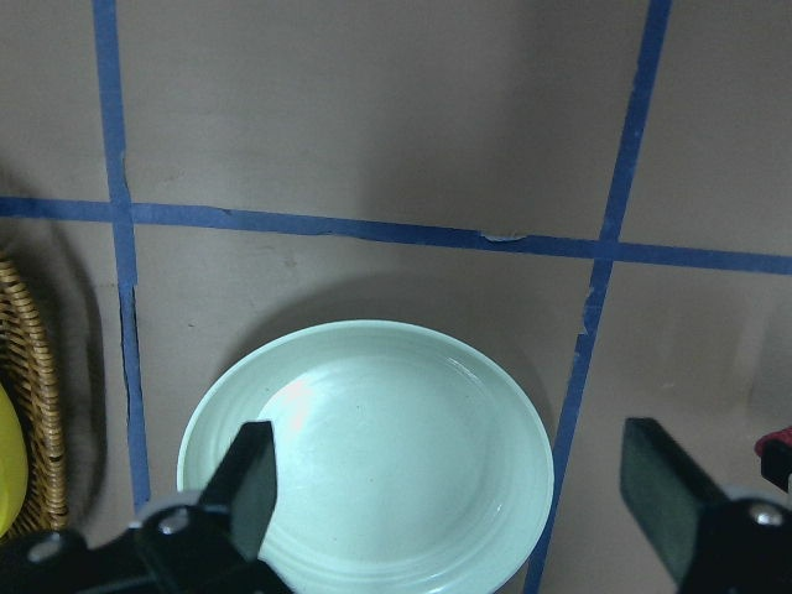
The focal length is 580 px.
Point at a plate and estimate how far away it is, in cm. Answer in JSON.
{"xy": [413, 458], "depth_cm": 32.0}
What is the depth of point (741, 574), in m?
0.08
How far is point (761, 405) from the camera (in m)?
0.32
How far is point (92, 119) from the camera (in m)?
0.26
